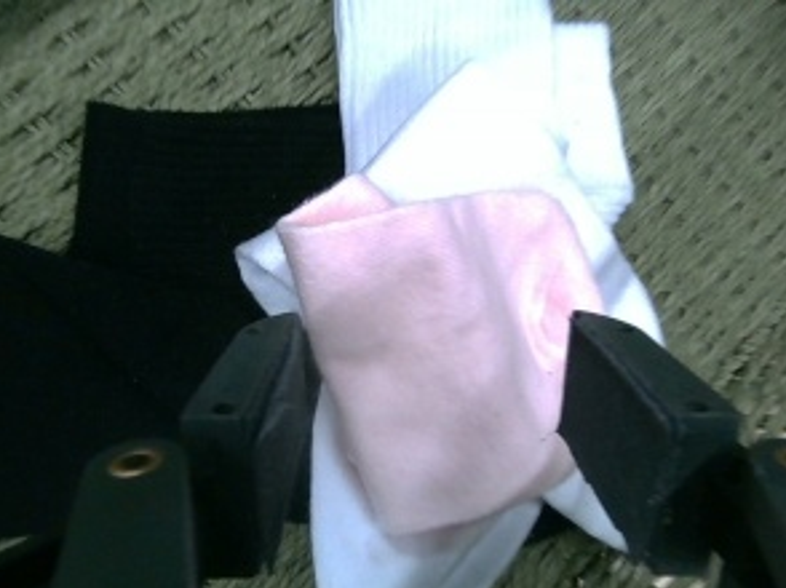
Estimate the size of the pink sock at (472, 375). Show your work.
Real span ≈ 7.7 cm
Opposite edges: (419, 203), (512, 504)
Span in the image = √((512 − 419)² + (504 − 203)²) = 315 px
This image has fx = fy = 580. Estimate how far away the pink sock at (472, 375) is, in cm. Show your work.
Distance from the camera = focal length × real span / span in the image = 580 × 7.7 / 315 = 14.2 cm
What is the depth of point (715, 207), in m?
0.221
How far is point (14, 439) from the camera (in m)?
0.147
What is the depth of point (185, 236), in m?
0.163
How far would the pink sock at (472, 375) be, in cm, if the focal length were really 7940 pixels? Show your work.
Distance from the camera = focal length × real span / span in the image = 7940 × 7.7 / 315 = 194.1 cm
